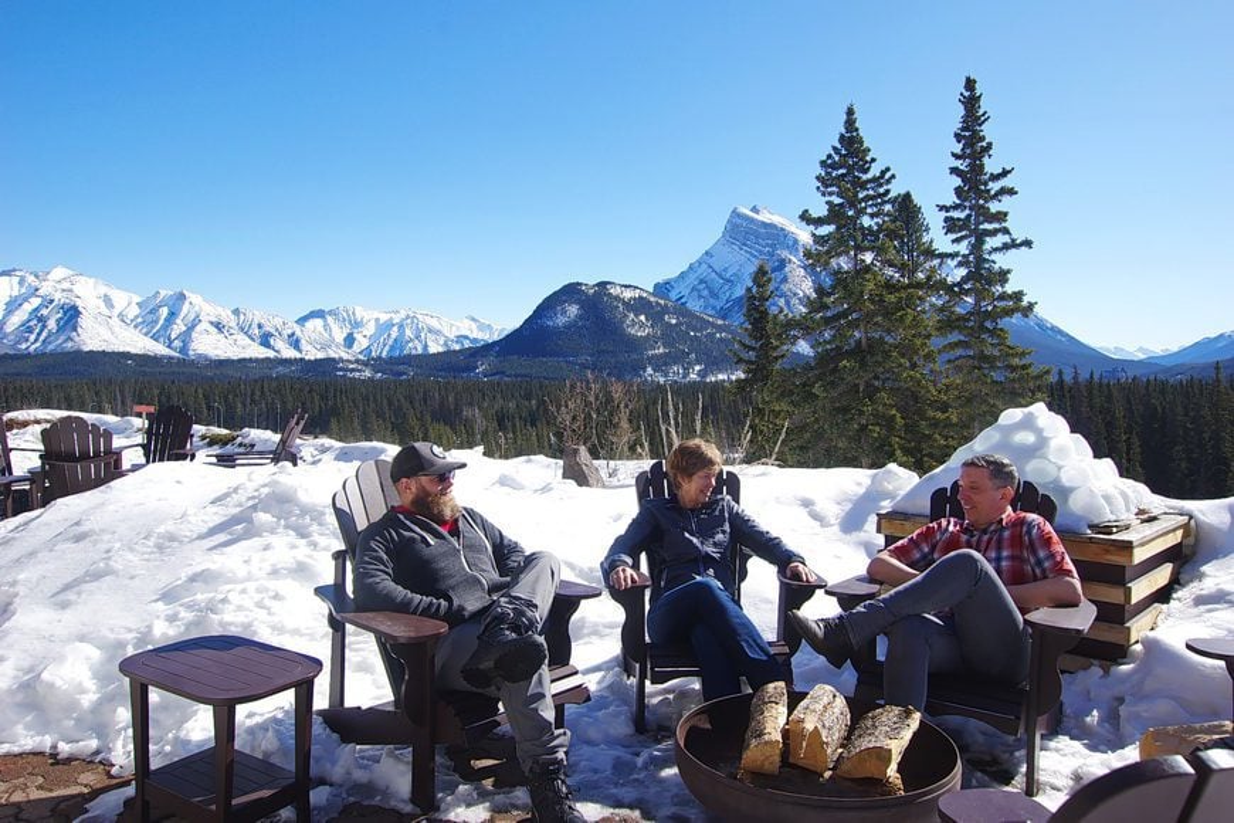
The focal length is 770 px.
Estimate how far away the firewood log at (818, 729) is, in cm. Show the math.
Edge pixels: (821, 684), (821, 775)
Physical size ≈ 22.7 cm
Apparent size = 775 - 684 = 91 px
Depth = focal length × physical size / apparent size = 770 × 22.7 / 91 = 192.1 cm
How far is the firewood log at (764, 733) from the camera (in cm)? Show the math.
Edge pixels: (773, 682), (760, 774)
Physical size ≈ 23.2 cm
Apparent size = √((773 - 760)² + (774 - 682)²) = 93 px
Depth = focal length × physical size / apparent size = 770 × 23.2 / 93 = 192.1 cm
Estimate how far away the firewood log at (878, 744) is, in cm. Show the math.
Edge pixels: (896, 706), (860, 779)
Physical size ≈ 20.1 cm
Apparent size = √((896 - 860)² + (779 - 706)²) = 81 px
Depth = focal length × physical size / apparent size = 770 × 20.1 / 81 = 191.1 cm
